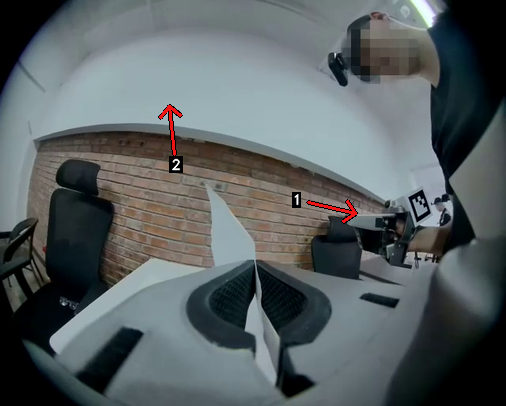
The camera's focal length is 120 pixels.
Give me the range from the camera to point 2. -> 17.7 inches
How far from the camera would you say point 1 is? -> 35.7 inches
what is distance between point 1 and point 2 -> 62.9 inches
